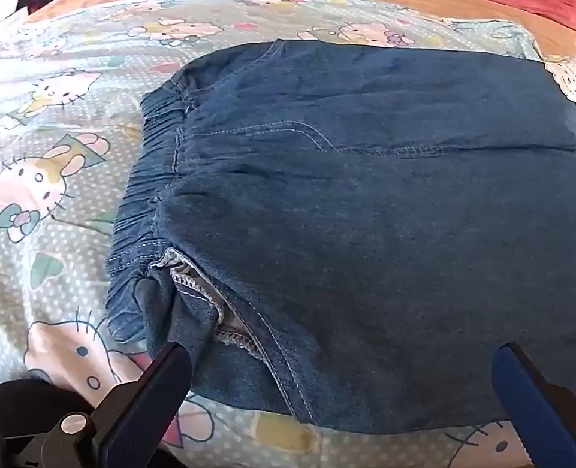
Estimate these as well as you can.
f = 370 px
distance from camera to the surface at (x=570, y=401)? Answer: around 0.061 m
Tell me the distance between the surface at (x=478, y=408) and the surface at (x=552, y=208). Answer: around 0.149 m
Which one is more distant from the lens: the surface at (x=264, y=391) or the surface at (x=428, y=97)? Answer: the surface at (x=428, y=97)
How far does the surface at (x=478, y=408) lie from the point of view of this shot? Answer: around 0.135 m
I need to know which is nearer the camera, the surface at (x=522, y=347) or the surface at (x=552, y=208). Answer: the surface at (x=522, y=347)
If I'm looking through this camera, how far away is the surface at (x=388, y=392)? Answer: around 0.137 m
